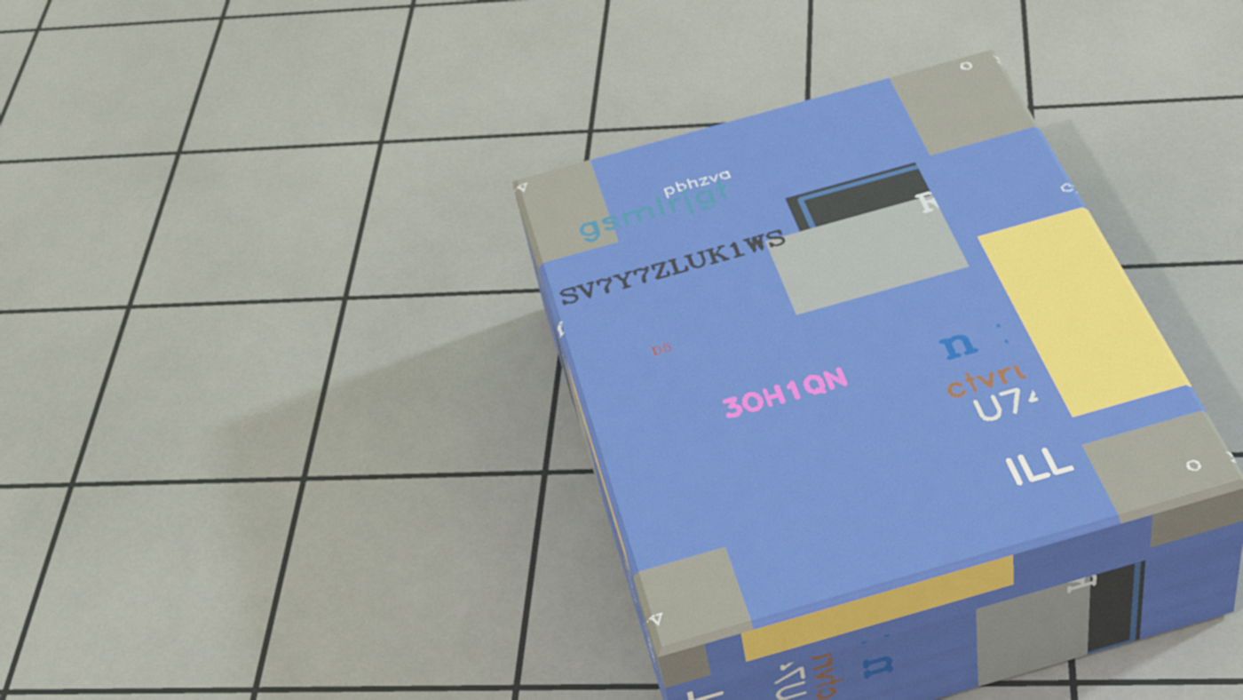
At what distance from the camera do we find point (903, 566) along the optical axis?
245mm

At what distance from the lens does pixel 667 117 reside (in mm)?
346

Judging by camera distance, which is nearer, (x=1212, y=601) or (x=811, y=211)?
(x=1212, y=601)

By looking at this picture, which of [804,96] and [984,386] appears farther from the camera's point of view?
[804,96]

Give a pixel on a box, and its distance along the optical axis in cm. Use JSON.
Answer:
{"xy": [876, 400], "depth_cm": 26.2}

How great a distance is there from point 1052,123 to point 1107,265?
0.213ft

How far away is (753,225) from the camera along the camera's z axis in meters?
0.29

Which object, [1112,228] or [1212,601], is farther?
[1112,228]

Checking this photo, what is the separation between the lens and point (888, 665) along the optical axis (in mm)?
255

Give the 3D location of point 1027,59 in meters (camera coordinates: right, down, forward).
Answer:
(0.067, -0.048, 0.343)

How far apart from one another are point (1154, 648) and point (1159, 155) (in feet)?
0.30

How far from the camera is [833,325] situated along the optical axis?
27.2 centimetres

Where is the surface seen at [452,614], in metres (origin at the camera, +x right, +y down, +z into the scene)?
(-0.023, 0.036, 0.284)

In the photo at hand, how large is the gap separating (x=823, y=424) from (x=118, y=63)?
0.579ft

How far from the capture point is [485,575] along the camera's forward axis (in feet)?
0.94

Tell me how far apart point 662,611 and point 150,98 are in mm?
171

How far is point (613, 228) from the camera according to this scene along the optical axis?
290 millimetres

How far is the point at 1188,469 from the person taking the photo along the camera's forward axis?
248 mm
